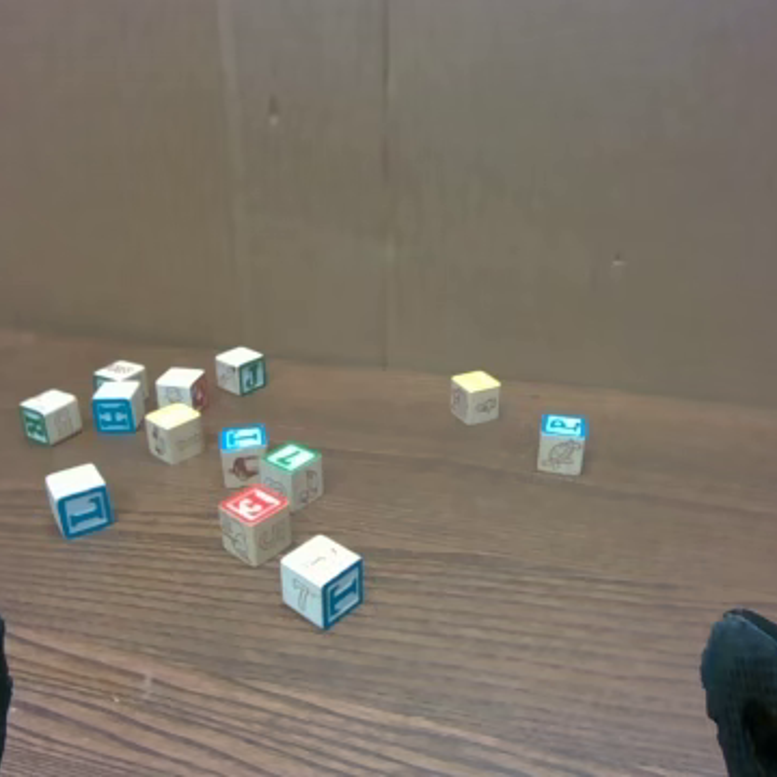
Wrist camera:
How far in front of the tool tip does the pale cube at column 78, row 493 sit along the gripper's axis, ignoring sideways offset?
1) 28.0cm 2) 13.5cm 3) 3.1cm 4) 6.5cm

1

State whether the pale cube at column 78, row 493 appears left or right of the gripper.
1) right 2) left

2

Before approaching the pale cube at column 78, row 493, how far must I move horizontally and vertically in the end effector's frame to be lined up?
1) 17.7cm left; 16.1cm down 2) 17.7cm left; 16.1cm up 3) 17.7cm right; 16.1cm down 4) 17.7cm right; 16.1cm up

1

